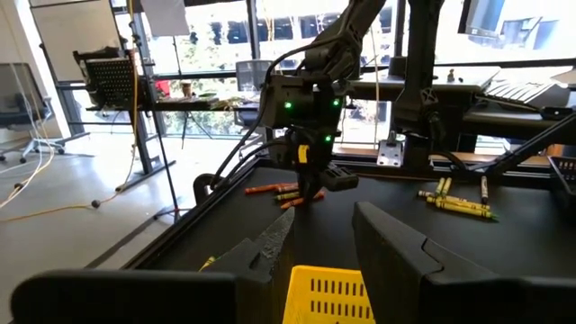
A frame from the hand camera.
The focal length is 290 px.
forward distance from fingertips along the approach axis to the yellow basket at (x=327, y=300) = 0.14 metres
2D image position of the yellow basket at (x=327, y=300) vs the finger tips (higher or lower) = lower
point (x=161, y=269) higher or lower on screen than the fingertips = lower
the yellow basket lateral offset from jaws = right: 0.03 metres
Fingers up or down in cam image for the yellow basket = down
